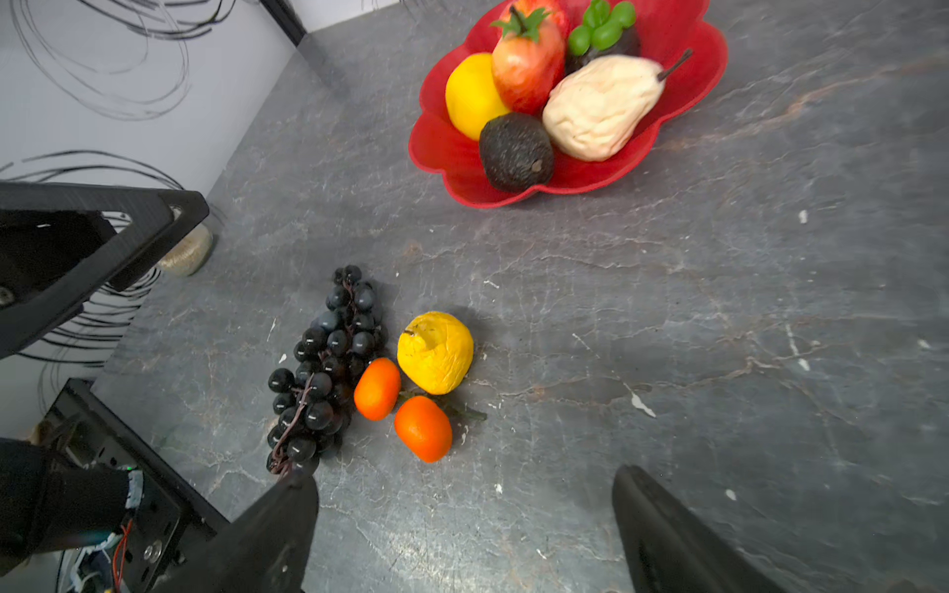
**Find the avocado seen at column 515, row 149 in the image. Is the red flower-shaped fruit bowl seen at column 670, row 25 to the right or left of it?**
right

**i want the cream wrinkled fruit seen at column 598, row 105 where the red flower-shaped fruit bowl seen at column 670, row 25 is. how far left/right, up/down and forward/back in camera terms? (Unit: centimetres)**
right 7.4, up 8.1, forward 3.9

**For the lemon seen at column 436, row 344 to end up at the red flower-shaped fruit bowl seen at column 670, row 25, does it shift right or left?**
right

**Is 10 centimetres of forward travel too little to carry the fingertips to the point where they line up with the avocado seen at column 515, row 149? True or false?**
true

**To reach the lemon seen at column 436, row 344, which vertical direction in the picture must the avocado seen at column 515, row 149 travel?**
down

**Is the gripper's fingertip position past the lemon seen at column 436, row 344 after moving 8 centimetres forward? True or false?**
false

